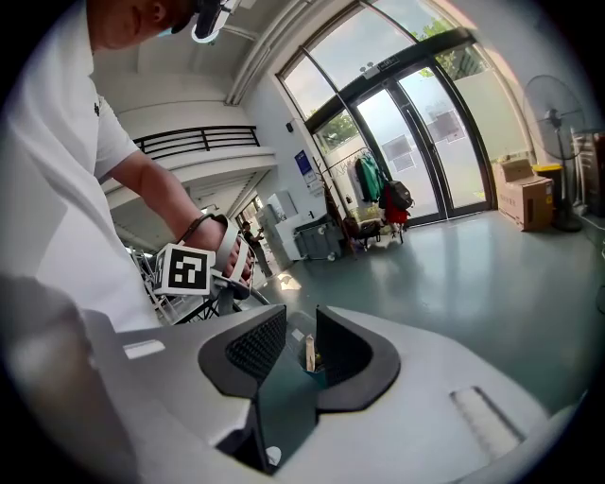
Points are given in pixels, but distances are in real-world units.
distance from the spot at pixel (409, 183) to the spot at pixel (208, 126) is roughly 413 cm
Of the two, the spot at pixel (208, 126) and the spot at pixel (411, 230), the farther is the spot at pixel (208, 126).
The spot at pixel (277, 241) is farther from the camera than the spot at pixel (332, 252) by 124 cm.
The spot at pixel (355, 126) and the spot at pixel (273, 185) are 235 cm apart.
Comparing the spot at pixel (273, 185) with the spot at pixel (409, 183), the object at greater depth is the spot at pixel (273, 185).
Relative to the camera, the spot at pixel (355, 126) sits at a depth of 195 cm.
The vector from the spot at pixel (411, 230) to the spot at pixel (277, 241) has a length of 298 cm.
